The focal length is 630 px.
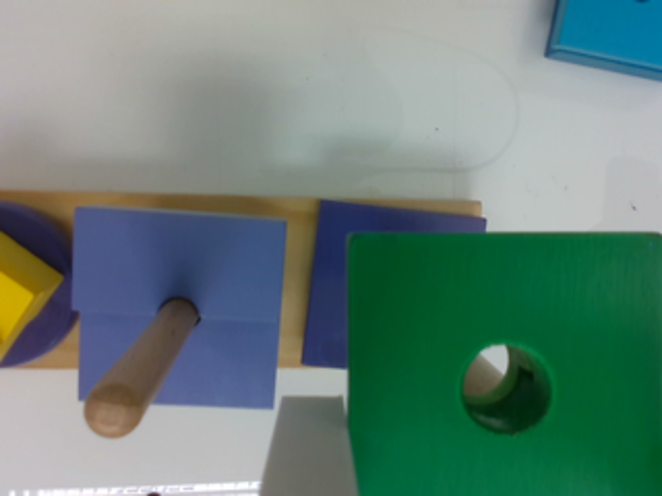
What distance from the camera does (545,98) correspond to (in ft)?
1.069

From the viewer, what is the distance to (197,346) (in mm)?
246

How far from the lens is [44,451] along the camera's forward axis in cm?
32.5

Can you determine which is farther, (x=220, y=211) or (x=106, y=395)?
(x=220, y=211)

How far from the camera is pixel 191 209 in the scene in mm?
305

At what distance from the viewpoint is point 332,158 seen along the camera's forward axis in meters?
0.322

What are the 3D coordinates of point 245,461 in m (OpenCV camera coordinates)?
(-0.045, 0.112, 0.332)

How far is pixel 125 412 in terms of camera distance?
14.1 centimetres

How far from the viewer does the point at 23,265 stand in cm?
26.3

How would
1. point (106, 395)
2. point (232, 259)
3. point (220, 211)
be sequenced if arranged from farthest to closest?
point (220, 211), point (232, 259), point (106, 395)

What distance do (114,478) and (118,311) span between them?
0.138 meters

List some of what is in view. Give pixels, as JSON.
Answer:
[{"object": "peg", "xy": [489, 381]}]

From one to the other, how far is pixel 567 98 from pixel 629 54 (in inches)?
1.37

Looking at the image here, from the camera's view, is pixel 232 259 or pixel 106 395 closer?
pixel 106 395

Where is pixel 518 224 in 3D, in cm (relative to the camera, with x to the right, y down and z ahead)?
(9.7, -1.2, 33.1)

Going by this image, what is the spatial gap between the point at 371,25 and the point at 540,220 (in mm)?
132

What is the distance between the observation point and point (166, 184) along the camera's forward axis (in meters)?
0.317
